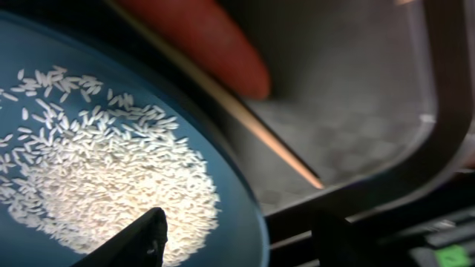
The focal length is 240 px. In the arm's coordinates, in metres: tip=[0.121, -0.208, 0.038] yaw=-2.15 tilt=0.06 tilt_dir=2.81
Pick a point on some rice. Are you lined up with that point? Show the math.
Rice: at (105, 171)
Spot straight below the gripper: (236, 154)
Offset right in the picture ≈ -0.074 m
Offset up in the picture ≈ -0.008 m
Picture right, in the arm's axes = (cos(yaw), sin(yaw)) = (cos(-2.15), sin(-2.15)) = (-0.547, -0.837)
Picture up, in the arm's axes = (-sin(yaw), cos(yaw)) = (0.837, -0.547)
Move = offset right · picture right + offset up · picture up = -0.074 · (-0.547, -0.837) + (-0.008) · (0.837, -0.547) = (0.034, 0.066) m
New position = tip + move = (0.121, -0.208) + (0.034, 0.066) = (0.155, -0.142) m
Distance to move = √(0.034² + 0.066²) = 0.074 m
Lined up (within 0.02 m)? 0.074 ≥ 0.02, so no
